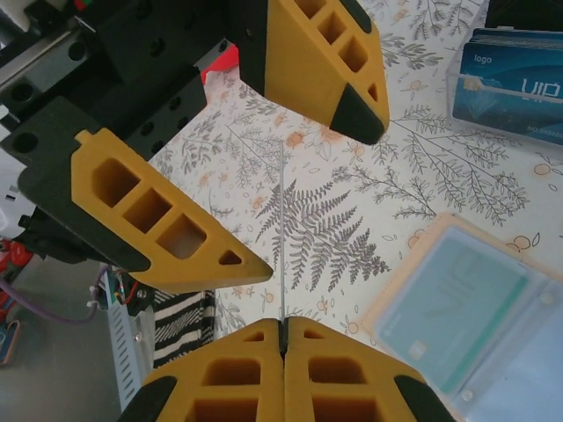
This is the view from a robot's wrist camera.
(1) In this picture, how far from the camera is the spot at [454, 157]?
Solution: roughly 10.5 in
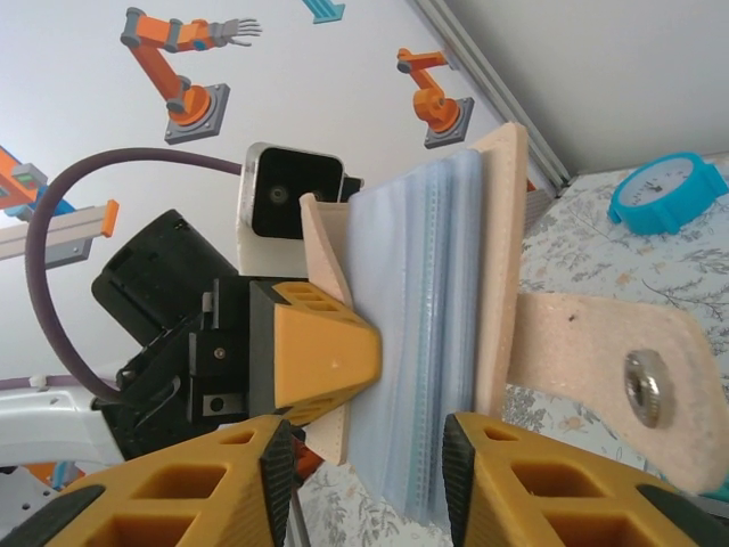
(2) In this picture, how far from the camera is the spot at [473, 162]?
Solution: roughly 4.3 in
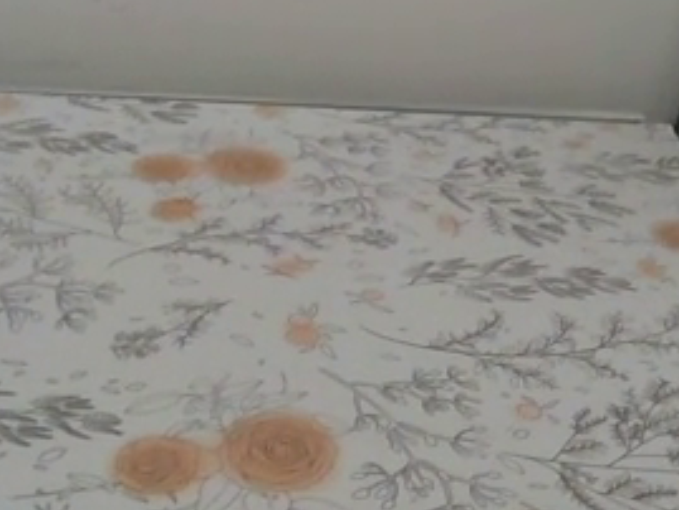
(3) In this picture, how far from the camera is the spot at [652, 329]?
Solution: roughly 16.8 in
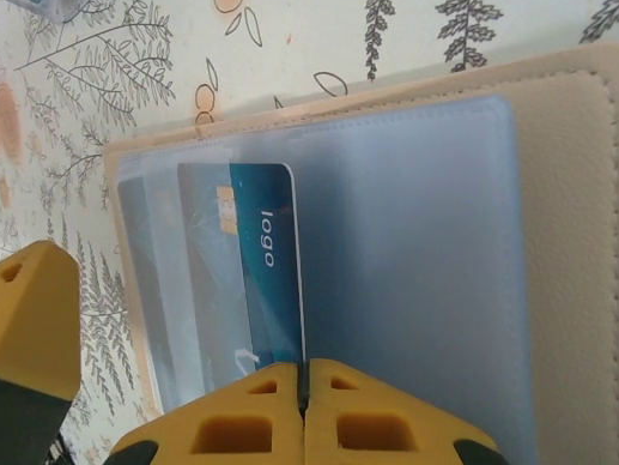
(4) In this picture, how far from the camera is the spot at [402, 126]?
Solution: roughly 3.4 in
